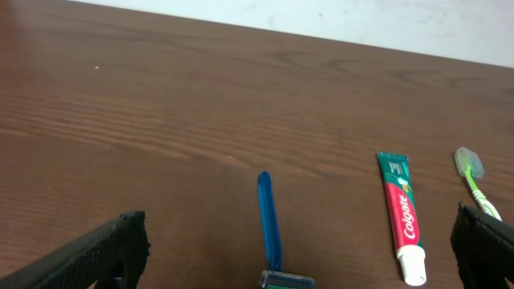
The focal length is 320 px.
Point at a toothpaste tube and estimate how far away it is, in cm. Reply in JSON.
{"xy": [393, 161], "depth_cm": 34.0}
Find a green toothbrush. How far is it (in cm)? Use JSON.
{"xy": [471, 169], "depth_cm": 34.7}
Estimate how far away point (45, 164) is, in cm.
29.0
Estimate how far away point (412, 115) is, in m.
0.436
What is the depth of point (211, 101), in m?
0.399
